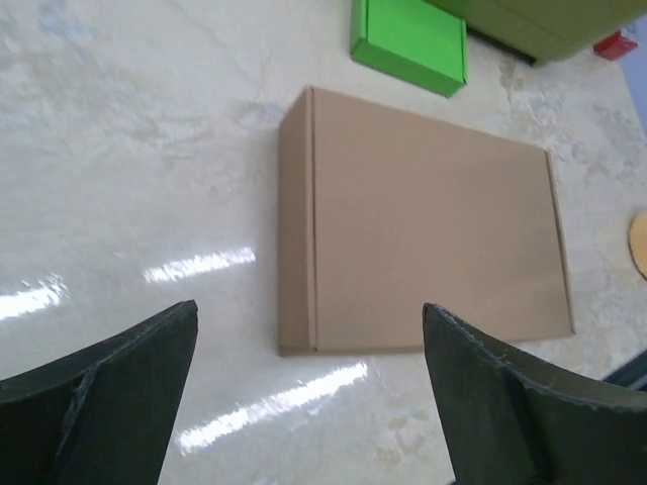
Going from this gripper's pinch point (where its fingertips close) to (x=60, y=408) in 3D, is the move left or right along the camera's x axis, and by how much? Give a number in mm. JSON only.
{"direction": "left", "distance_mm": 41}

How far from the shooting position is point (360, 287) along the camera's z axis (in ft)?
0.865

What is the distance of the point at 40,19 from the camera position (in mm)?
269

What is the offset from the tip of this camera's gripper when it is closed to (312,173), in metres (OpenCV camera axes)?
(-0.003, -0.073, 0.119)

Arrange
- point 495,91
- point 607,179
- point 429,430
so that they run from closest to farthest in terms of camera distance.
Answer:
point 429,430 < point 495,91 < point 607,179

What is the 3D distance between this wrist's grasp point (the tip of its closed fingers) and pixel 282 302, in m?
0.147

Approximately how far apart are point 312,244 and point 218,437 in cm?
14.6

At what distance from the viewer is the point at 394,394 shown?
0.330m

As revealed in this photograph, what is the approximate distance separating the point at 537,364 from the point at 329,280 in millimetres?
174

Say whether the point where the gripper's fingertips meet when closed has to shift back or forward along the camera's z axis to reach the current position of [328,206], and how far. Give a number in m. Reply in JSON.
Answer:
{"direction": "forward", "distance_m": 0.117}

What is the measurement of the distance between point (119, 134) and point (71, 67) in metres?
0.056

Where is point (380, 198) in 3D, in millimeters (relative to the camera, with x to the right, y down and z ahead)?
(36, -34, 285)

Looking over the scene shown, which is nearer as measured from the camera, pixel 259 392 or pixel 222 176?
pixel 259 392

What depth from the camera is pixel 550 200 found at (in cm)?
37.4

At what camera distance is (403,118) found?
0.309m

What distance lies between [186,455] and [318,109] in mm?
249

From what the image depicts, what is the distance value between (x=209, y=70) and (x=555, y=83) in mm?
467

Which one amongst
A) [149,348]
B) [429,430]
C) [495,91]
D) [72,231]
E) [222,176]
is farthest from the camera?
[495,91]

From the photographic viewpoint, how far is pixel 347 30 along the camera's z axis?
387 mm

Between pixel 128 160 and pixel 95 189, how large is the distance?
3.0cm

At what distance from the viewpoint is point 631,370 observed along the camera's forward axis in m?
0.482

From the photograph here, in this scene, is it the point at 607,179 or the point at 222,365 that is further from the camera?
the point at 607,179

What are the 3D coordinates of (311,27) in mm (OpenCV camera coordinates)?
(-17, -206, 369)

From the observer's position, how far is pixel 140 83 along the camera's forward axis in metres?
0.289

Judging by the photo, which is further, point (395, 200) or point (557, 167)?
point (557, 167)

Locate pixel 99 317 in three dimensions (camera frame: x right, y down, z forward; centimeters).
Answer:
(-14.7, 4.6, 24.9)

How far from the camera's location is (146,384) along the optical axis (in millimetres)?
105
